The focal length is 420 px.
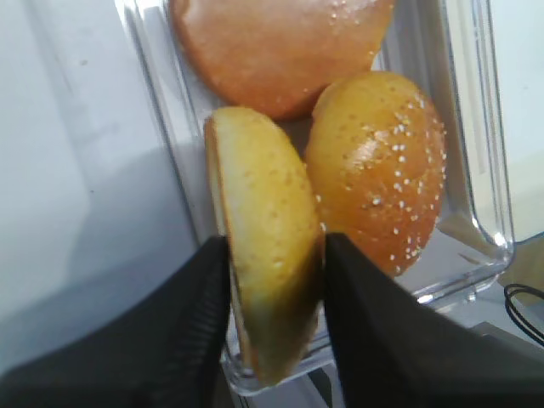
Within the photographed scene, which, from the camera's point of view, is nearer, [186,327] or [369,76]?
[186,327]

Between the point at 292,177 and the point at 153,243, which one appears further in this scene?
the point at 153,243

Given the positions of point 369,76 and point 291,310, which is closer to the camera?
point 291,310

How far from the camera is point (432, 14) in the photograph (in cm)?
19.2

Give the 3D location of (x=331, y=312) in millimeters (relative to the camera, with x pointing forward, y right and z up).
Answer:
(110, 15, -34)

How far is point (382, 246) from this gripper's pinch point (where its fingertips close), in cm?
4.6

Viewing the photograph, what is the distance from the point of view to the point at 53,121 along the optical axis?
16.7cm

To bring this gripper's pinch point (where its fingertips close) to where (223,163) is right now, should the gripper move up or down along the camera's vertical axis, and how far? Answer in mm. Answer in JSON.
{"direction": "up", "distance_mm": 34}

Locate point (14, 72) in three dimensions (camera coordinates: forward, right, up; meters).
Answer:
(0.160, -0.099, 0.043)

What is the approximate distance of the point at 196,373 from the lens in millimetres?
77

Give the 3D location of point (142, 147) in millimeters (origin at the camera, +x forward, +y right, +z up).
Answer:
(178, -56, 16)

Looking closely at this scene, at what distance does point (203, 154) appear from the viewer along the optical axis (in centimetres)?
18.6

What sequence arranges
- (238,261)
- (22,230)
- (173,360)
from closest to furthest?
(173,360), (238,261), (22,230)

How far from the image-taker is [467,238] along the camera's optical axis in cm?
22.7

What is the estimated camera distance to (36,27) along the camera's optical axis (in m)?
0.160

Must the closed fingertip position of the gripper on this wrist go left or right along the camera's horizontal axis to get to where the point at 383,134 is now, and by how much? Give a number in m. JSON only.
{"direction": "right", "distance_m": 0.036}

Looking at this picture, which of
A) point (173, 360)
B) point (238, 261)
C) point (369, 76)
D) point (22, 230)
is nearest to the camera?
point (173, 360)

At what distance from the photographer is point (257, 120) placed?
125 mm

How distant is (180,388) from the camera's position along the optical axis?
0.063 metres

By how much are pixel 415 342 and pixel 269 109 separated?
12.1cm

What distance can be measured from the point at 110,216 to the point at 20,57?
0.070 metres

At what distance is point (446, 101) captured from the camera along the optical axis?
0.198 m

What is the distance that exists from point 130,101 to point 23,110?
0.040 metres

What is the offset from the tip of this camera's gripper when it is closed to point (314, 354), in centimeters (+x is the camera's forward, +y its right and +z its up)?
(4.6, 1.5, -4.0)

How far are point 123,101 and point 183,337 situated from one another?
5.10 inches

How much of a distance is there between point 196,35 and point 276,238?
9.3 centimetres
